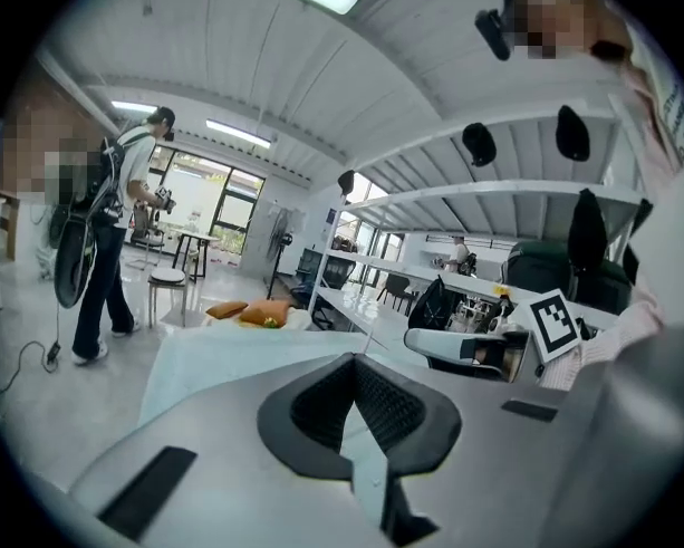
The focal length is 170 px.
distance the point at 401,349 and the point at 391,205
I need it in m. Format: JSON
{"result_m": 0.942}

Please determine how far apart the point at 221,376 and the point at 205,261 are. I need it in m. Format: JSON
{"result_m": 3.332}

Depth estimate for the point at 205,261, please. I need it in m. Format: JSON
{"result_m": 2.675}

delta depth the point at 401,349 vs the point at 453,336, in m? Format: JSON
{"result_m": 0.543}

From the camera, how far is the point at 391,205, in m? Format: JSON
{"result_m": 1.128}

